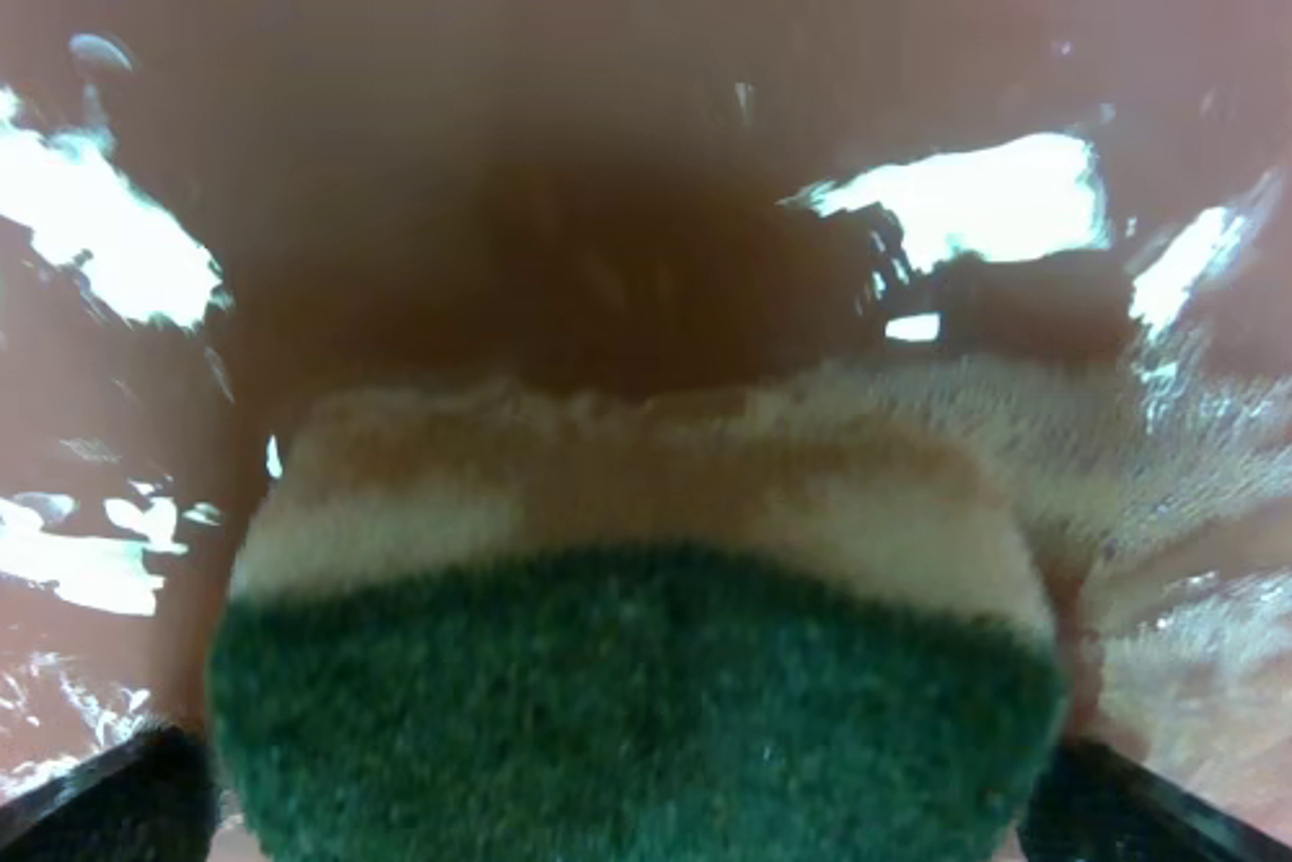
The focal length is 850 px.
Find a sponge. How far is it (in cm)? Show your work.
Position in the image: (633, 651)
Endpoints: (213, 653), (1055, 653)
Span in the image = 1055 - 213 = 842 px
Actual span ≈ 6.9 cm
Distance from the camera = focal length * actual span / span in the image = 850 * 6.9 / 842 = 7.0 cm
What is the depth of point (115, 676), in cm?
8.6
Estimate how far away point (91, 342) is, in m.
0.068
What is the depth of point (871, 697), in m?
0.068
